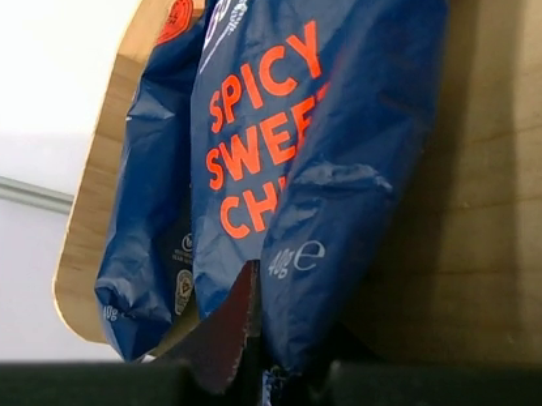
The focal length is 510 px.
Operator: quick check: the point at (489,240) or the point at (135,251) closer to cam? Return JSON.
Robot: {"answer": "point at (489,240)"}
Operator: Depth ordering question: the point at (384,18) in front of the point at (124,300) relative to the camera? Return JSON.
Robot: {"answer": true}
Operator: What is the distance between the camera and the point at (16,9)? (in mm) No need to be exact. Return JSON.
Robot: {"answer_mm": 453}
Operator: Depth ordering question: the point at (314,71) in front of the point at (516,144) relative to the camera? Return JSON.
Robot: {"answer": false}
